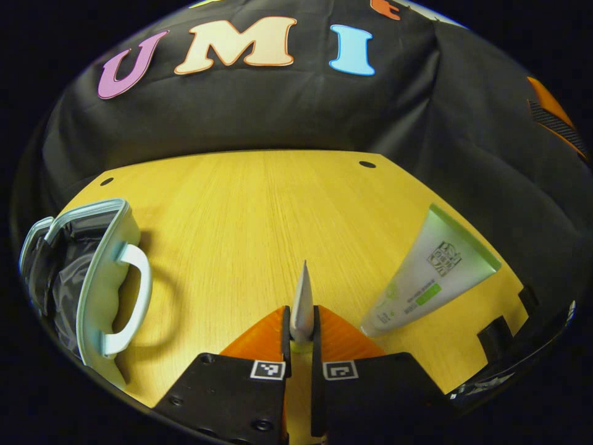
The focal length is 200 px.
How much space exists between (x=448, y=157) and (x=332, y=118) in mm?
462

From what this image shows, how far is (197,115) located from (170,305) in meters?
0.570

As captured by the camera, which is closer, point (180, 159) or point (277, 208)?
point (277, 208)

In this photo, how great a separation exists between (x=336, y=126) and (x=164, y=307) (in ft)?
2.231

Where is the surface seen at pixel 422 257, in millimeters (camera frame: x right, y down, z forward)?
(71, 22, 94)

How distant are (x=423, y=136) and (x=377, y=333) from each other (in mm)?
818

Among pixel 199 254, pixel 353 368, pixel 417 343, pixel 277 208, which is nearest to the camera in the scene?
pixel 353 368

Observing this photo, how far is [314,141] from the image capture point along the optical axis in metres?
0.606

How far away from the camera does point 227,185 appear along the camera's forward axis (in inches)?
15.74

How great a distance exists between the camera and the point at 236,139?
557 mm

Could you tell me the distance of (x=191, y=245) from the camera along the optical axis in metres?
0.254

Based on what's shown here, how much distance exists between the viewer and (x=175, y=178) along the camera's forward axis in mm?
415

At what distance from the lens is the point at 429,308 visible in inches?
3.67

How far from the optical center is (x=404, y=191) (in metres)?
0.457

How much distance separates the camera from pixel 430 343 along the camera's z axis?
14.9cm

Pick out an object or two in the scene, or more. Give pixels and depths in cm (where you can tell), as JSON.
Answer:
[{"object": "small light suitcase", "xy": [96, 272]}, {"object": "wooden table", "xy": [255, 204], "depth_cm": 35.2}, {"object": "small pale tube", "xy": [302, 288], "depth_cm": 10.9}]

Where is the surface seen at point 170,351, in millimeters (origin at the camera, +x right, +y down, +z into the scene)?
(-133, 149, 128)

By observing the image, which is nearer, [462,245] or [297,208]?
[462,245]
